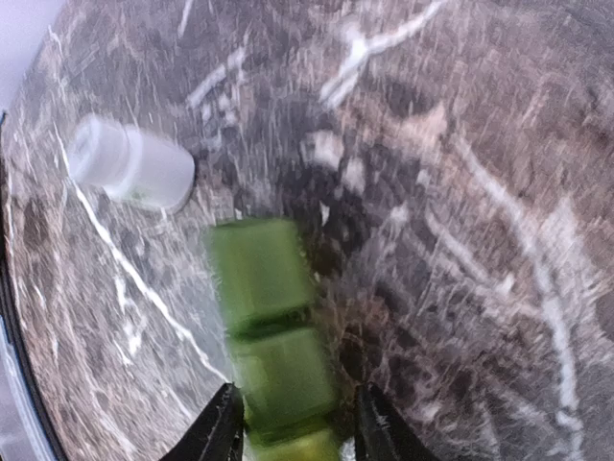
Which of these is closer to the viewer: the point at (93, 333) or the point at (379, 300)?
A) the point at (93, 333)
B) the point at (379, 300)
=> B
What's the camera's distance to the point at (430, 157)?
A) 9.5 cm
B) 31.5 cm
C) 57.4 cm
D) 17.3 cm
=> A
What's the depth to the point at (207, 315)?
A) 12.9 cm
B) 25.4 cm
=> A
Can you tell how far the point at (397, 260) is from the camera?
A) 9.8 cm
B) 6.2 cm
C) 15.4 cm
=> A
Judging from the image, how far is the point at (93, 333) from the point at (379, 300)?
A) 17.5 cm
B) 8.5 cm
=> A
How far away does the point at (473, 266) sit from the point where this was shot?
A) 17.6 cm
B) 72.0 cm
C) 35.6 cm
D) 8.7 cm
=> D
